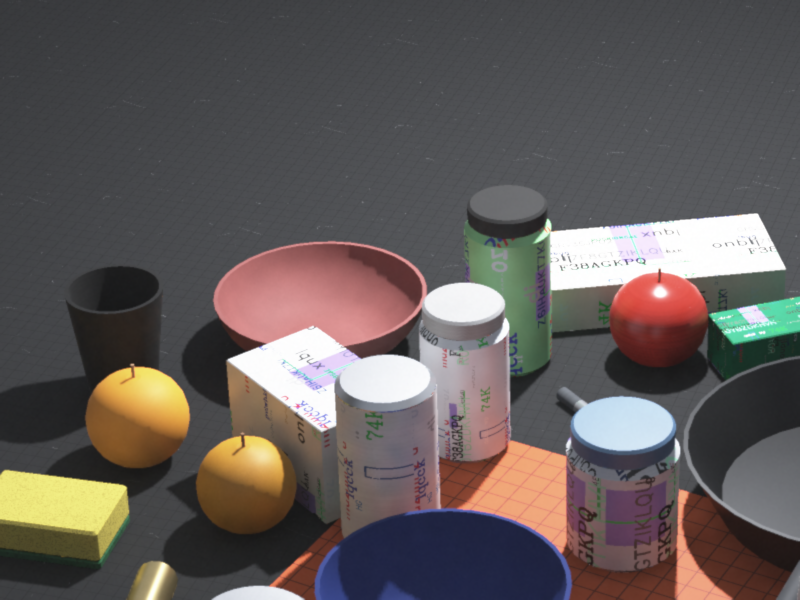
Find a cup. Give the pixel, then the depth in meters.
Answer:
[116,319], 1.812 meters

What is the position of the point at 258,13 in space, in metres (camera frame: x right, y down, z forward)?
(-0.136, -0.276, 2.463)

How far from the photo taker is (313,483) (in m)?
1.712

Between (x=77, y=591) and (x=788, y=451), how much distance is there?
0.497 m

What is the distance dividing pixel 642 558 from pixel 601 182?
0.556m

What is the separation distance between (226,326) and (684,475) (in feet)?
1.168

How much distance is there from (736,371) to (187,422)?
39.8 centimetres

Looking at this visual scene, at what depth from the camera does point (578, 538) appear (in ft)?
5.435

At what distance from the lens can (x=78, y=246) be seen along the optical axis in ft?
6.794

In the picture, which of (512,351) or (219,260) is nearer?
(512,351)

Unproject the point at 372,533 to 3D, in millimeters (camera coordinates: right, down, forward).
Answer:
(-17, 148, 1624)

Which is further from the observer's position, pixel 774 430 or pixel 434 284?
pixel 434 284

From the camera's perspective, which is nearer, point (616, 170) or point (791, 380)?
point (791, 380)

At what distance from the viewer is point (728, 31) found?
94.09 inches

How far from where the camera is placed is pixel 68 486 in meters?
1.719

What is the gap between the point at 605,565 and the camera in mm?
1651

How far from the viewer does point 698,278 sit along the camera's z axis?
1.919 meters

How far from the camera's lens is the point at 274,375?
1741mm
